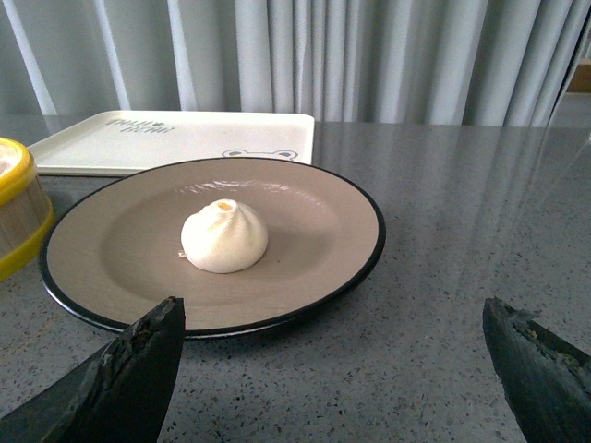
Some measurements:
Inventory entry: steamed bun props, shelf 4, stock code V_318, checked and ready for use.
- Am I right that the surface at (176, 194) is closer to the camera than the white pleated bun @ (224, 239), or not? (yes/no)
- No
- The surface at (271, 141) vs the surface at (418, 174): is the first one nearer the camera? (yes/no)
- No
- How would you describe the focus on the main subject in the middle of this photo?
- Fairly sharp and clear
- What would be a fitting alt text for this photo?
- A pale bun sits on a dark-rimmed brown plate on a speckled grey table, with robot gripper fingers in the foreground.
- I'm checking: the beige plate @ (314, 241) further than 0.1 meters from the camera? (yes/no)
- Yes
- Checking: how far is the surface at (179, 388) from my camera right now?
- Around 0.190 meters
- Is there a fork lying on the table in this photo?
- No, there is no fork on the table.
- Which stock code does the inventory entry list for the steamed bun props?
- V_318
